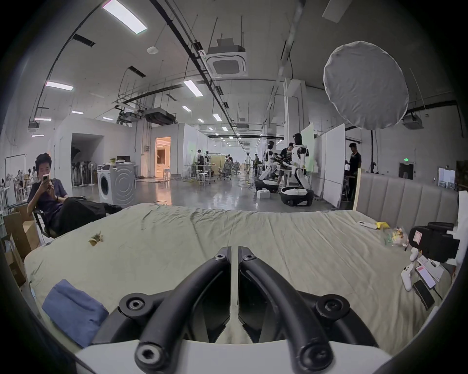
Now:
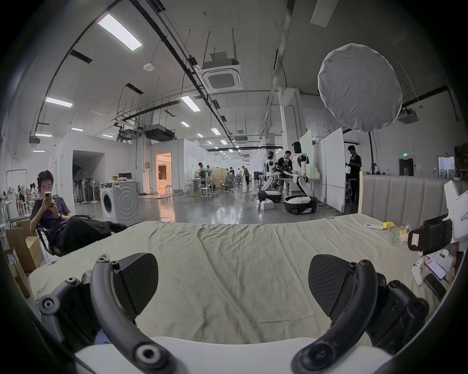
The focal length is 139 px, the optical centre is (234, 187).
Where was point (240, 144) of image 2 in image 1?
[241, 132]
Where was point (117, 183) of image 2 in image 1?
[114, 166]
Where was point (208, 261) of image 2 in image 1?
[198, 244]
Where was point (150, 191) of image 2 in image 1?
[148, 175]
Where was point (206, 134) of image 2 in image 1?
[207, 119]
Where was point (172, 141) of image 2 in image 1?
[173, 125]
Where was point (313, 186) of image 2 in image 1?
[311, 179]
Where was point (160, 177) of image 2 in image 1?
[159, 161]
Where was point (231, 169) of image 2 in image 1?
[229, 156]
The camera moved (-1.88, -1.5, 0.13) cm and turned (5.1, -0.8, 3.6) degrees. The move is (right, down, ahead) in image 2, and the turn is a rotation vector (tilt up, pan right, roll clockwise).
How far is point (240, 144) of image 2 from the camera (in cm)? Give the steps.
In image 1: (241, 132)
Lens distortion: small
Without the rotation = (241, 132) rotated by (-5.1, 0.8, -3.6) degrees = (240, 145)
Parallax in y = 145 − 144 = 1 px, too small to triangulate
Estimated depth ≈ 755.7 cm
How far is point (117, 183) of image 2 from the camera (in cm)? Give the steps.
In image 1: (114, 166)
Lens distortion: too large to triangulate
Estimated depth ≈ 181.0 cm
